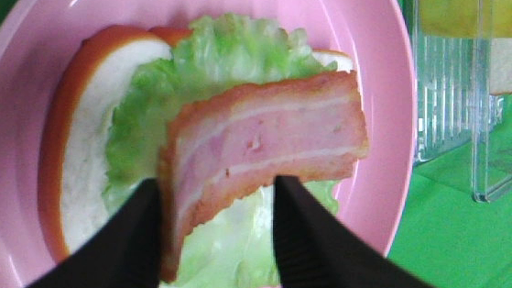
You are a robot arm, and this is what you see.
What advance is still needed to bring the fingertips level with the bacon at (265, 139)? Depth-wise, along the approach, the bacon at (265, 139) lies in front of the fingers by 0.054 metres.
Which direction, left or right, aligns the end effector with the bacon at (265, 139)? Measured against the claw, the bacon at (265, 139) lies right.
